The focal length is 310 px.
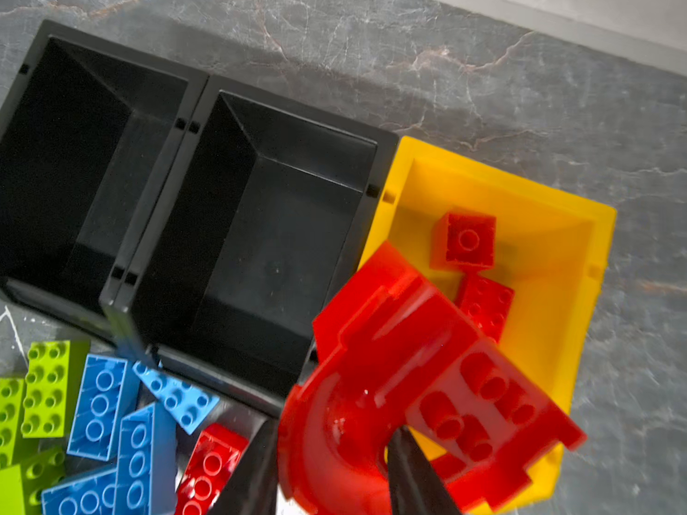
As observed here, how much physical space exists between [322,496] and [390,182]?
0.442 feet

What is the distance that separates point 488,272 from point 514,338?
51 millimetres

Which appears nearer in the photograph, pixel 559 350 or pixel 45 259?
pixel 559 350

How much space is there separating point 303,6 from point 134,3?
160mm

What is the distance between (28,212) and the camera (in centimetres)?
21.3

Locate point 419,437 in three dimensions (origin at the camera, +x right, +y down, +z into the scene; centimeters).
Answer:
(2.4, 5.4, 10.0)

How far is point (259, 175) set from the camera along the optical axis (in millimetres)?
254

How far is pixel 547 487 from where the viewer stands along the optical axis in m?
0.152

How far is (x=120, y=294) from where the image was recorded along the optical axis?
0.554 feet

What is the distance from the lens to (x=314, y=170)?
0.249 m

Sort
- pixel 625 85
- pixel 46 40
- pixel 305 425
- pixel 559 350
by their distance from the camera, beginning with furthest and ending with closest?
pixel 625 85, pixel 46 40, pixel 559 350, pixel 305 425

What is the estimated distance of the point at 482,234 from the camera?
0.661 feet

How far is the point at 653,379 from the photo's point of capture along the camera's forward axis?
0.748 feet

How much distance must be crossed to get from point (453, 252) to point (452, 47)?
180mm

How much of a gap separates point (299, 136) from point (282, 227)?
0.072 meters

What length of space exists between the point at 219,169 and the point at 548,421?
0.210m

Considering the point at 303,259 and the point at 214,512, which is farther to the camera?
the point at 303,259

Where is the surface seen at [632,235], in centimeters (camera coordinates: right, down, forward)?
(22.0, -1.6, 24.2)

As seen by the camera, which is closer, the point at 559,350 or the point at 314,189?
the point at 559,350

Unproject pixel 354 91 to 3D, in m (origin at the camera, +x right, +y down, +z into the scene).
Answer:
(0.009, -0.133, 0.266)

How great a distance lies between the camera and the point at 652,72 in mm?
260

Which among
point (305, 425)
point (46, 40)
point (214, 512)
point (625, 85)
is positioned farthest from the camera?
point (625, 85)

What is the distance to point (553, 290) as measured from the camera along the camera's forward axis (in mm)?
181
